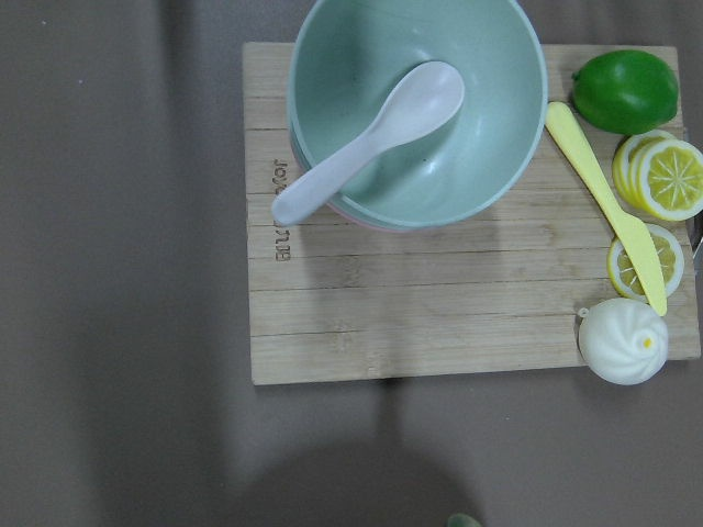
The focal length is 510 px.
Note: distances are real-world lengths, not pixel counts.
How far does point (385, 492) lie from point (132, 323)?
212 mm

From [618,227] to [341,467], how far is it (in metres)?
0.27

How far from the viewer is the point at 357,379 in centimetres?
35.3

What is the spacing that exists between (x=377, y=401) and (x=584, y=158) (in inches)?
9.12

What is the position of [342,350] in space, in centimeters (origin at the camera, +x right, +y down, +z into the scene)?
(-0.7, 6.2, 35.2)

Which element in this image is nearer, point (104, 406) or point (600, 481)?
point (104, 406)

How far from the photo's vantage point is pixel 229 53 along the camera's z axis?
367 millimetres

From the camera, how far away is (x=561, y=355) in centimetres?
36.7

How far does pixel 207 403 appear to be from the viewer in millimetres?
350

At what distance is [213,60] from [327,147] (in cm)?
14.1

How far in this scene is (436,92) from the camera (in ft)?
0.99

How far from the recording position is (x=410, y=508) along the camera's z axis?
0.36 metres

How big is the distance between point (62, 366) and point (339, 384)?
0.621 feet

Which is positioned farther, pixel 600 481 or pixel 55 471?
pixel 600 481

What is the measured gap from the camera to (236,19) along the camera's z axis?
369mm

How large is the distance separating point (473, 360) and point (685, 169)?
0.21m

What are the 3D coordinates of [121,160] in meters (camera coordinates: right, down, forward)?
(-0.162, -0.071, 0.355)

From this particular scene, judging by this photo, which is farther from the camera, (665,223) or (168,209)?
(665,223)

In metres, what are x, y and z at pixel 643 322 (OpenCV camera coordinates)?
(0.194, 0.040, 0.339)

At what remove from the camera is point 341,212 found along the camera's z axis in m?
0.28

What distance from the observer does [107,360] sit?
34.7 cm
